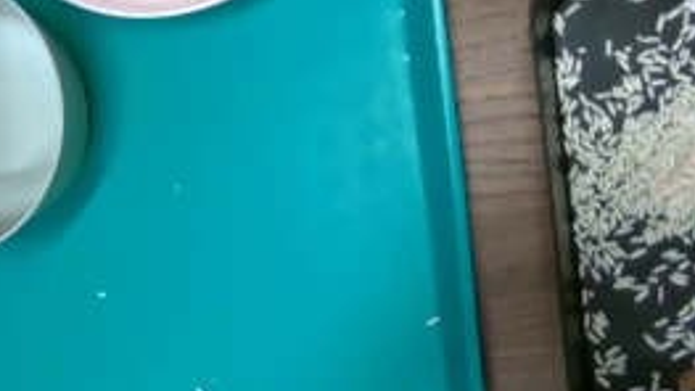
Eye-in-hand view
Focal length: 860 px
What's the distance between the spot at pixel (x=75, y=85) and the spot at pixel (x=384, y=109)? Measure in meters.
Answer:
About 0.134 meters
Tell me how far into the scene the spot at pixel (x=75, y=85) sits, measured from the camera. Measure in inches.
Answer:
About 14.3 inches
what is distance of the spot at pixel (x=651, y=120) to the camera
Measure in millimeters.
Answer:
About 341 millimeters
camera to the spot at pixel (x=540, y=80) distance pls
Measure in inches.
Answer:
About 13.6 inches
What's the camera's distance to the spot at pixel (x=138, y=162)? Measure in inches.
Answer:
About 14.9 inches
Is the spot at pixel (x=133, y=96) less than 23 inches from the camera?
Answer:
Yes
